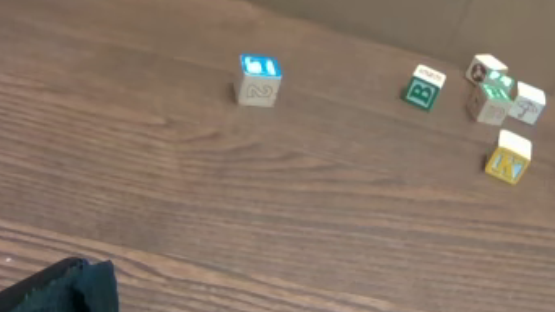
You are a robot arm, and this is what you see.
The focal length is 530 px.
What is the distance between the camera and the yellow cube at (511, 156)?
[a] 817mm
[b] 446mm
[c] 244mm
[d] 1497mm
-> b
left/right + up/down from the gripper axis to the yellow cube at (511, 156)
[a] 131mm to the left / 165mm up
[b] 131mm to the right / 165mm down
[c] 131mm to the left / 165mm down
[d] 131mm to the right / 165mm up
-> b
